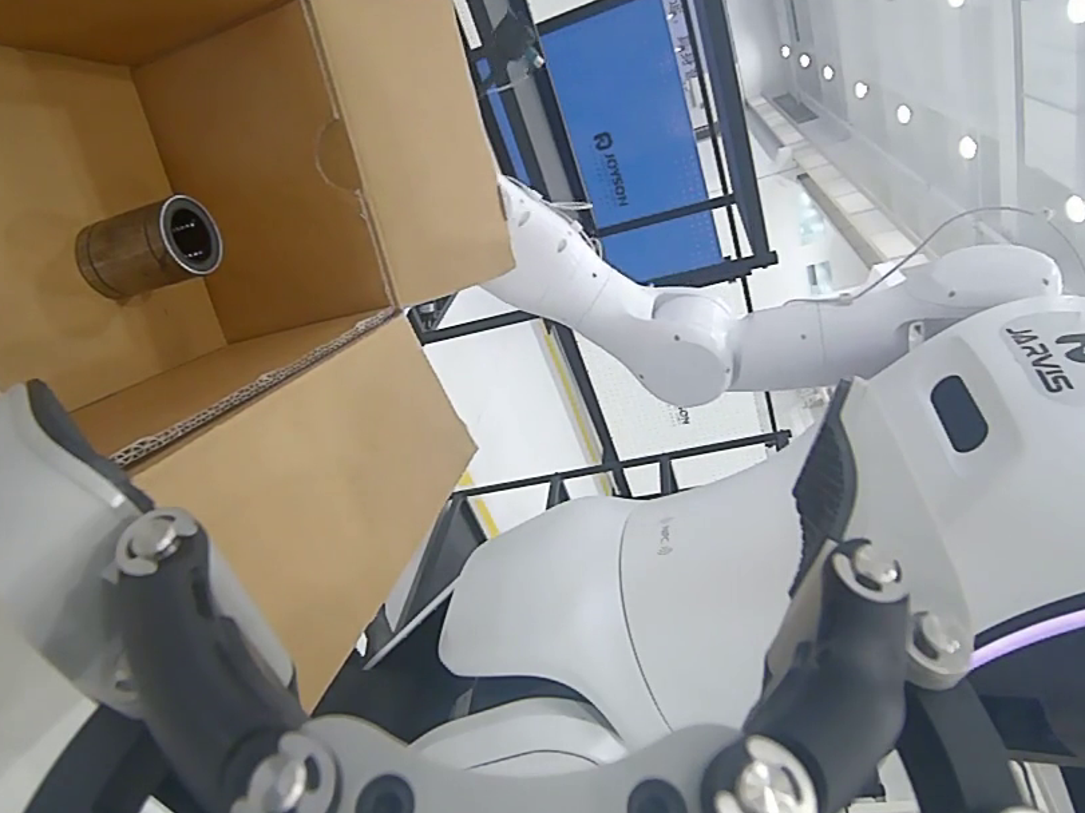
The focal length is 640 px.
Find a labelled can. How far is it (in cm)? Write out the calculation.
Pixel: (170, 241)
Edges: (80, 272), (216, 226)
Apparent size = √((216 − 80)² + (272 − 226)²) = 144 px
Actual size ≈ 8.5 cm
Depth = focal length × actual size / apparent size = 640 × 8.5 / 144 = 37.8 cm
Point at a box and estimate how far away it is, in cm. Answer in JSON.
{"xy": [10, 0], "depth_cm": 31.5}
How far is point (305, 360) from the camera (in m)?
0.35
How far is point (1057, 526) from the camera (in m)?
0.32
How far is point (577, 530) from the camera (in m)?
0.58
